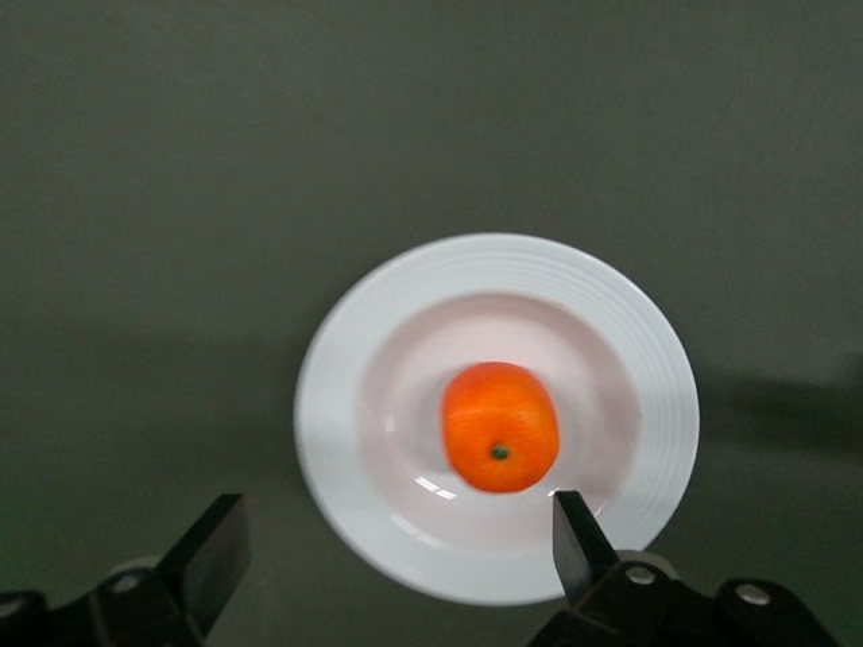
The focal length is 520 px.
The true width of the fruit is 5.7 cm.
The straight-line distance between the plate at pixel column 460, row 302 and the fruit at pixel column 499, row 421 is 6.8 cm.
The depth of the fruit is 25.5 cm.
